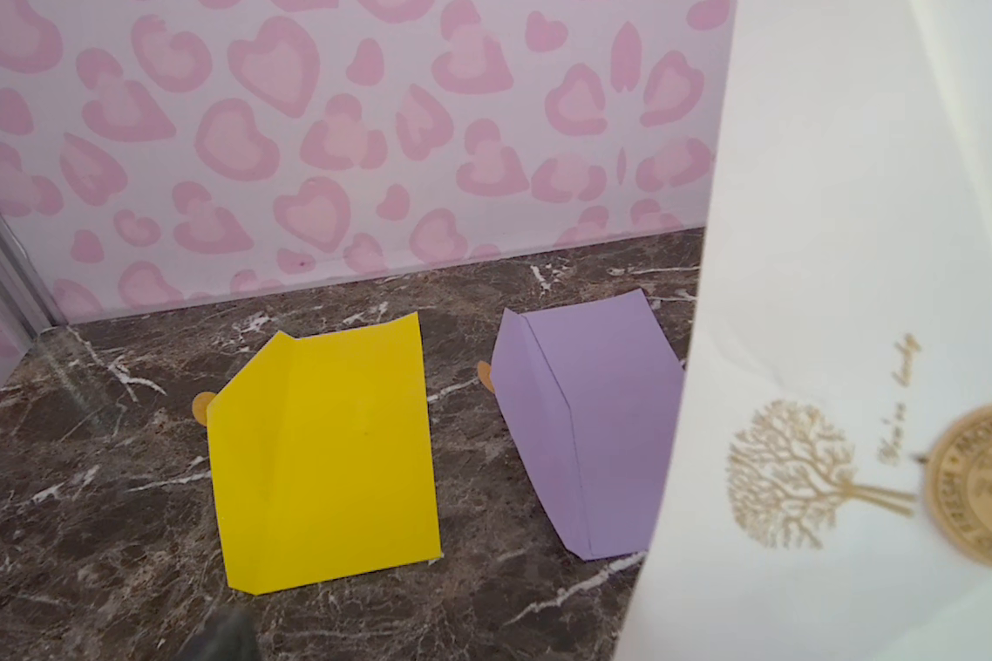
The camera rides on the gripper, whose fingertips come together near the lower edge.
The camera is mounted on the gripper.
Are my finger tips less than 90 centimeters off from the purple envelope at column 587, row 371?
Yes
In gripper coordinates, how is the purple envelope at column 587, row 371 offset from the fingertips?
Right 7.1 centimeters, down 16.1 centimeters, forward 32.4 centimeters
